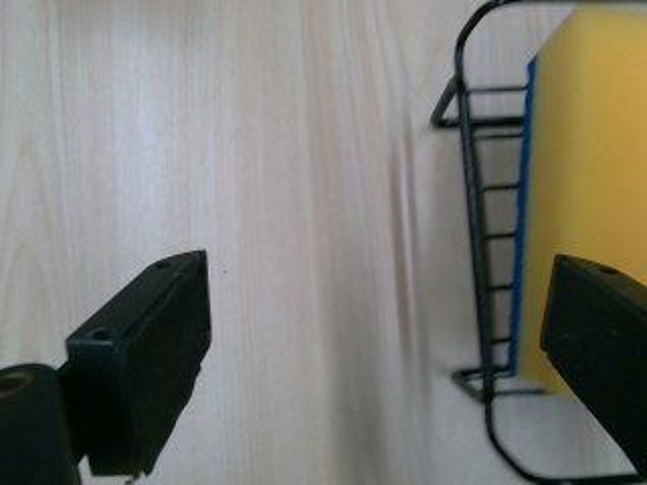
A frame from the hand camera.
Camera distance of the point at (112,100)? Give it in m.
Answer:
Approximately 0.189 m
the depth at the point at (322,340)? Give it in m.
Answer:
Approximately 0.180 m
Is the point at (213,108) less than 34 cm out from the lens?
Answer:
Yes
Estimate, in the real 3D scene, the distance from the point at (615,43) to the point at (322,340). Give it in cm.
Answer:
Approximately 14.0 cm
